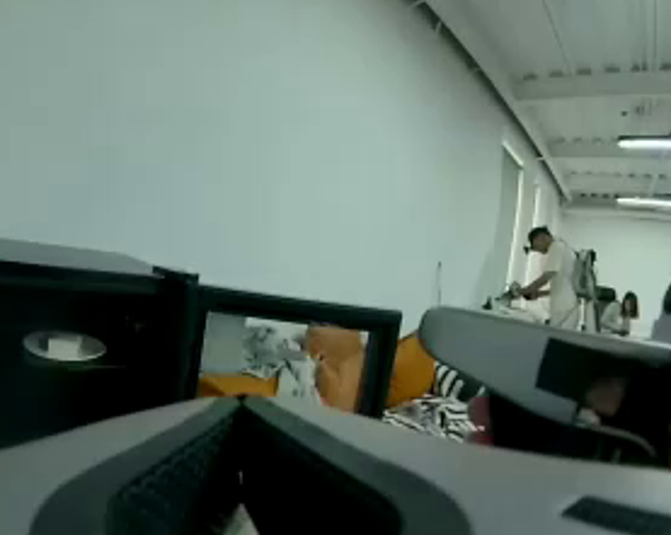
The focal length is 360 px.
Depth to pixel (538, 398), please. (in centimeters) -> 12.5 cm
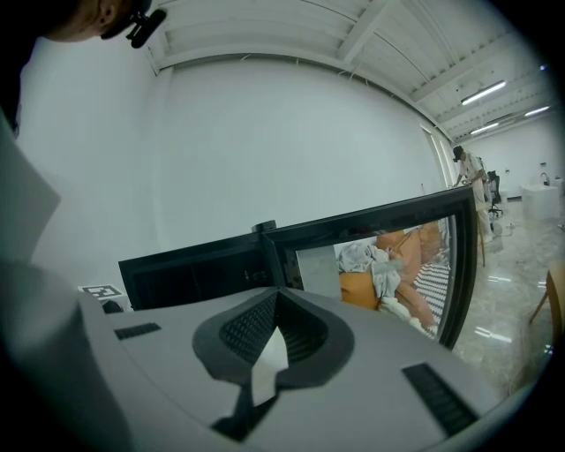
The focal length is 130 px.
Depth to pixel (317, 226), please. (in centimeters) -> 18.5 cm
